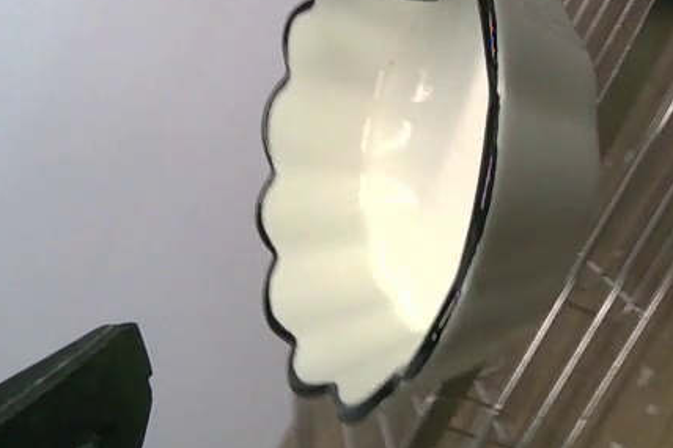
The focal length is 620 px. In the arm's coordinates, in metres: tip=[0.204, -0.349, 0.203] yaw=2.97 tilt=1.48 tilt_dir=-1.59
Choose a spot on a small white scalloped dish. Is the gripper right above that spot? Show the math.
Small white scalloped dish: pixel (426, 201)
Going straight down, the gripper lands: below the picture
Gap right in the picture ≈ -0.040 m
Gap up in the picture ≈ 0.091 m
Picture right, in the arm's axes = (cos(yaw), sin(yaw)) = (cos(2.97), sin(2.97)) = (-0.985, 0.171)
Picture up, in the arm's axes = (-sin(yaw), cos(yaw)) = (-0.171, -0.985)
Move = gap right · picture right + gap up · picture up = -0.040 · (-0.985, 0.171) + 0.091 · (-0.171, -0.985) = (0.024, -0.096) m
Goal = tip + move = (0.204, -0.349) + (0.024, -0.096) = (0.228, -0.445) m
Length of the move = √(0.024² + (-0.096)²) = 0.099 m
Lined up (within 0.02 m)? 0.099 ≥ 0.02, so no
